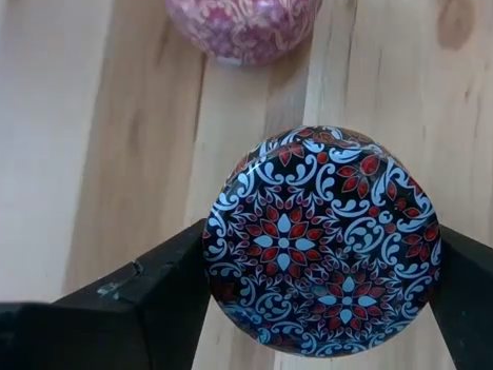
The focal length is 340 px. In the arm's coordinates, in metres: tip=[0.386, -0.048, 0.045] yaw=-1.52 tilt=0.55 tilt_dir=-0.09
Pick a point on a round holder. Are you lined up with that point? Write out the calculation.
Round holder: at (320, 238)
Going straight down, the gripper lands at: (317, 243)
Gap right in the image ≈ -0.004 m
Gap up in the image ≈ 0.000 m
Image right, in the arm's axes = (cos(yaw), sin(yaw)) = (cos(-1.52), sin(-1.52)) = (0.051, -0.999)
Image up, in the arm's axes = (-sin(yaw), cos(yaw)) = (0.999, 0.051)
Move = gap right × image right + gap up × image up = -0.004 × (0.051, -0.999) + 0.000 × (0.999, 0.051) = (0.000, 0.004) m
Target = tip + move = (0.386, -0.048) + (0.000, 0.004) = (0.386, -0.044) m
Length of the move = √(0.000² + 0.004²) = 0.004 m
Lined up (within 0.02 m)? 0.004 < 0.02, so yes
